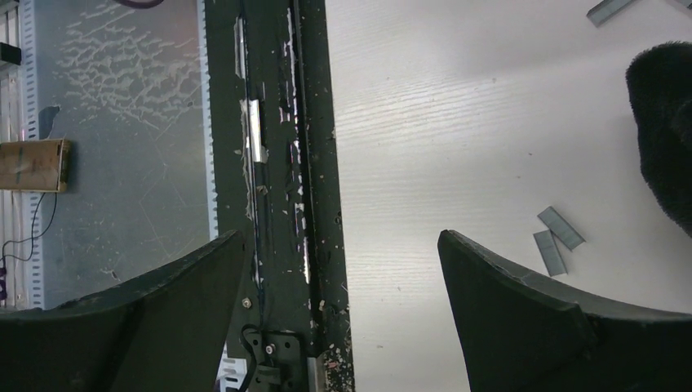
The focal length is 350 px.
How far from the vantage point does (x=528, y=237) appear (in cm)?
28.6

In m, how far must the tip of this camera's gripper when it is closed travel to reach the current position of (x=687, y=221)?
0.187

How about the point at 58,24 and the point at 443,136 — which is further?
the point at 58,24

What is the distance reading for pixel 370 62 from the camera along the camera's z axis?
0.342 m

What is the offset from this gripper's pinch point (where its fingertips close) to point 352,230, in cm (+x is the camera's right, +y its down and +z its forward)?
(0.9, 1.6, 19.6)

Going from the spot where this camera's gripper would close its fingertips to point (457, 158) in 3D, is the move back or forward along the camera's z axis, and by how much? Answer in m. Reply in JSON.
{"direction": "forward", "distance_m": 0.159}

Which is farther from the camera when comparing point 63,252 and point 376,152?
point 63,252

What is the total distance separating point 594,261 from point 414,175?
0.156m

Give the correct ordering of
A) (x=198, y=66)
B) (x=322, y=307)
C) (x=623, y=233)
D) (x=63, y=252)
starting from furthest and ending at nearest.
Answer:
(x=63, y=252) > (x=198, y=66) > (x=322, y=307) > (x=623, y=233)

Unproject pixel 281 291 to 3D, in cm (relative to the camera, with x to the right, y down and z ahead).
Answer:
(-6.7, 10.0, 37.2)

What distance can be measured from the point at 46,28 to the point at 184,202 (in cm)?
39.4

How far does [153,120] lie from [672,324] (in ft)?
1.671

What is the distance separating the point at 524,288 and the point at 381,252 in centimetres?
25.2

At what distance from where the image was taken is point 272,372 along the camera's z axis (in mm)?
369

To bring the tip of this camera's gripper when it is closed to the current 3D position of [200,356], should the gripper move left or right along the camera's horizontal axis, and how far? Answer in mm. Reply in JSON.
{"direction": "left", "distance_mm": 41}

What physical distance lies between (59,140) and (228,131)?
0.981 ft

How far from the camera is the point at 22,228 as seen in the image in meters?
0.557

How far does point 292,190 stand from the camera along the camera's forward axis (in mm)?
371

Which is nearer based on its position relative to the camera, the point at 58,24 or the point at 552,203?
the point at 552,203

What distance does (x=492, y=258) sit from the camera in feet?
0.353

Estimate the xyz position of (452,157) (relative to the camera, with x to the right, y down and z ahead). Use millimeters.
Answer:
(95, -35, 311)

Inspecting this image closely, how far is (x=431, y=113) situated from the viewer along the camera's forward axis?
1.045 feet

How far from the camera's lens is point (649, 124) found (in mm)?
196

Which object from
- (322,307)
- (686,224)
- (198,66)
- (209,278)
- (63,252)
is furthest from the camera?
(63,252)

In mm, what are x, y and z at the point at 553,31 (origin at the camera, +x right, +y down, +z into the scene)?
(169, -133, 281)

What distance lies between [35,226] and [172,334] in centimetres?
63.3

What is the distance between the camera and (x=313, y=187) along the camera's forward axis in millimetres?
368
